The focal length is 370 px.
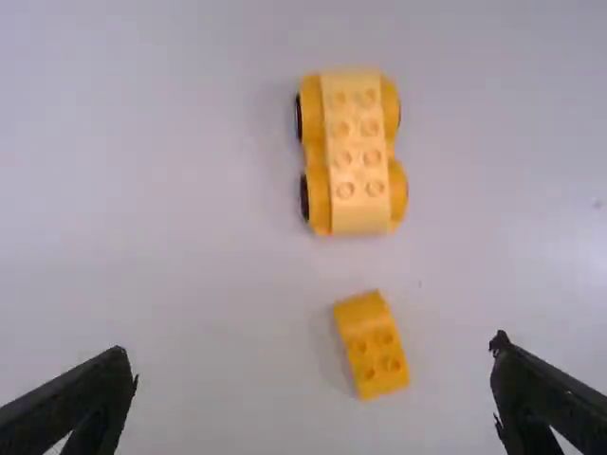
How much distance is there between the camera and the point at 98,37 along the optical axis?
0.22m

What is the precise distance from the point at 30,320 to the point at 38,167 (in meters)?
0.09

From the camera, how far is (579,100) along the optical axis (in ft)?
0.81

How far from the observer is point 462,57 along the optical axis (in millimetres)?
242

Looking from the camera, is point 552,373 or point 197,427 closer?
point 552,373

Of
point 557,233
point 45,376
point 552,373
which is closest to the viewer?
point 552,373

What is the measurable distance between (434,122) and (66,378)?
0.23 metres

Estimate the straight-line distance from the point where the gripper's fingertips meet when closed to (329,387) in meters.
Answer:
0.15

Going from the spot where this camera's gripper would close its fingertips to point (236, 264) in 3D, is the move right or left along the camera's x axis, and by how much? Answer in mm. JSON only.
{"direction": "left", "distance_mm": 47}

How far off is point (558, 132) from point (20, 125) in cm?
34.1

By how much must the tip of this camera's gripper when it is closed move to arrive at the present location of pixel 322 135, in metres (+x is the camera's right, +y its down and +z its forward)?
(0.006, -0.087, 0.107)

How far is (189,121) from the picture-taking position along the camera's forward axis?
22.8 cm

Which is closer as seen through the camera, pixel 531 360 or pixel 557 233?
pixel 531 360

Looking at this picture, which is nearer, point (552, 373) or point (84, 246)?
point (552, 373)

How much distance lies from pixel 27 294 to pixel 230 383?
0.434 ft

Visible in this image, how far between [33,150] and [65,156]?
1.9cm

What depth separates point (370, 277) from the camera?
23.5 cm

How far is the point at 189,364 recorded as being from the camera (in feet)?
0.74

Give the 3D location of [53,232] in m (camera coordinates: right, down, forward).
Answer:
(-0.155, 0.001, 0.220)

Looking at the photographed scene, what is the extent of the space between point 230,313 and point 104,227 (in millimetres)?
92

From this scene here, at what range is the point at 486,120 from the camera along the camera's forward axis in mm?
243

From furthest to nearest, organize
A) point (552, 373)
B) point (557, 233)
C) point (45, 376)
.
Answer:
point (557, 233), point (45, 376), point (552, 373)

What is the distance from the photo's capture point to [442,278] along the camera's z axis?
0.784 feet

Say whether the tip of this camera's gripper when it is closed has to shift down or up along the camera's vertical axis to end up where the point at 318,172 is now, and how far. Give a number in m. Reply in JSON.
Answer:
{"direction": "up", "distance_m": 0.066}

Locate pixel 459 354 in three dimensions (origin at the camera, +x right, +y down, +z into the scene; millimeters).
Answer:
(96, 80, 239)

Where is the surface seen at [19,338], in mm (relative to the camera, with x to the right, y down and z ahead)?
(-174, 64, 218)

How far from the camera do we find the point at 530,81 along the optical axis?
0.25 metres
